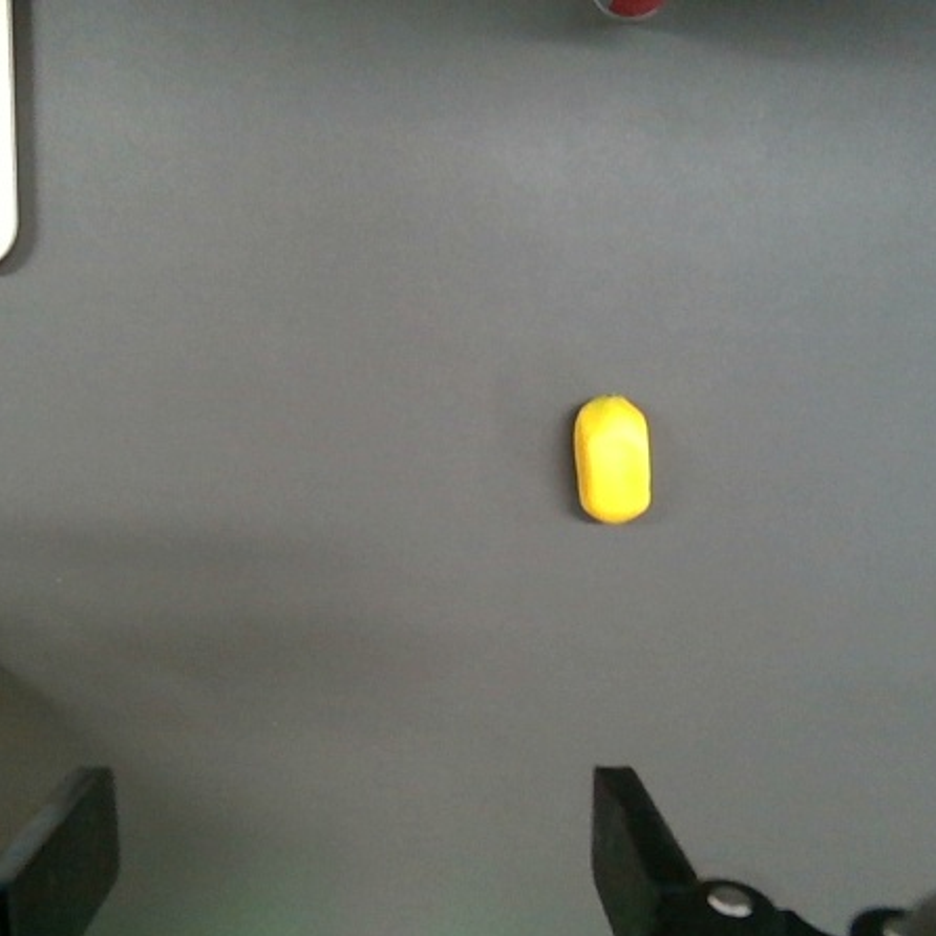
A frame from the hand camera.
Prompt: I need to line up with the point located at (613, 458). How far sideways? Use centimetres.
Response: 14 centimeters right

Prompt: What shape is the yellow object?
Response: Oblong with rounded ends

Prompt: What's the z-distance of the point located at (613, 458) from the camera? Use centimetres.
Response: approx. 51 centimeters

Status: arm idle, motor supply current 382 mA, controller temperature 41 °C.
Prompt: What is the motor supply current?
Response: The motor supply current is 382 mA.

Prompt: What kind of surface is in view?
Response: A plain grey surface

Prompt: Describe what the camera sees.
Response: A small yellow object lies on a plain grey surface, right of the middle of the view. Part of a white object shows at the upper left edge, and a bit of something red shows at the top edge. Two dark gripper fingers reach in from the bottom.

